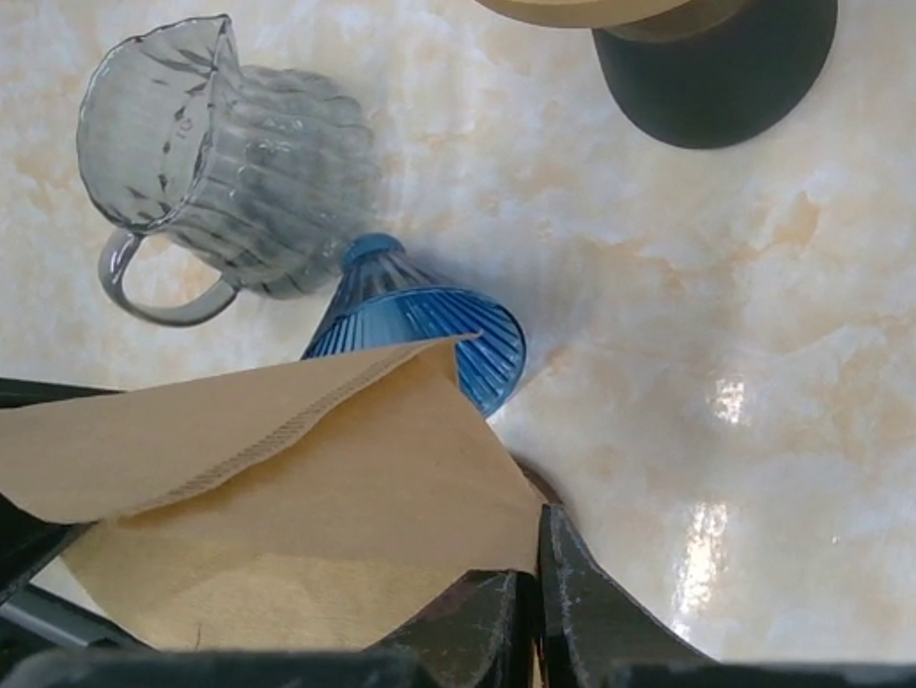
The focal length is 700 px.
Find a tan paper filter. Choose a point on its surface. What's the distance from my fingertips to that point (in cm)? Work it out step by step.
Where the fingertips would meet: at (540, 518), depth ≈ 14.9 cm
Tan paper filter: at (293, 506), depth ≈ 13.7 cm
Ahead = object depth - fingertip depth = 13.7 - 14.9 = -1.2 cm
Right of the fingertips ≈ -4.9 cm
Down from the fingertips ≈ -0.4 cm
Straight-line distance = √(ahead² + right² + down²) = √((-1.2)² + (-4.9)² + (-0.4)²) = 5.1 cm
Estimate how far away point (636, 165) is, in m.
0.292
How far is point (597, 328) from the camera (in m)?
0.300
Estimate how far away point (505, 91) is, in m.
0.314
